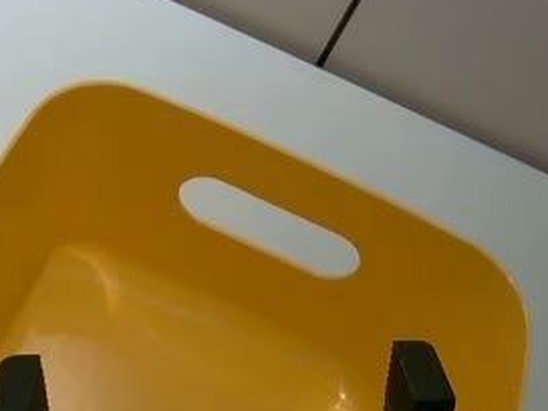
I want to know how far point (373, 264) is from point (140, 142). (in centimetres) 10.6
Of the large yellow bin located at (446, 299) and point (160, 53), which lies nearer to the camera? large yellow bin located at (446, 299)
